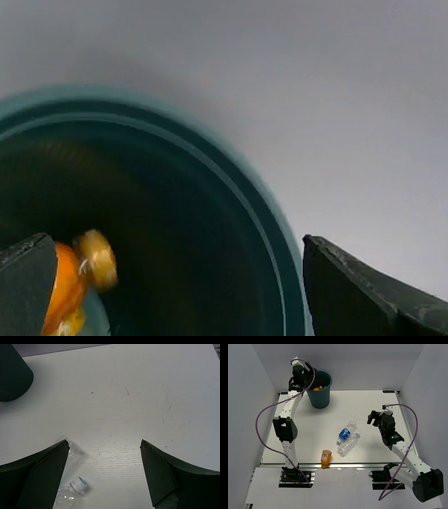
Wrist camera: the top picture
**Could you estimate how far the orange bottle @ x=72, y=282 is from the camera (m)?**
Approximately 0.316 m.

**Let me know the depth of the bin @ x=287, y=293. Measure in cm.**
28.0 cm from the camera.

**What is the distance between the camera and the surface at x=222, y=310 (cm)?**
Depth: 31.0 cm.

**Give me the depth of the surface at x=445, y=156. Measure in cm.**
It's about 39.3 cm away.

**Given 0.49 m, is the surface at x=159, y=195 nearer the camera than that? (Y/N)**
Y

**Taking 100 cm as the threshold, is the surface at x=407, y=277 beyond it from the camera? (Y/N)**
N

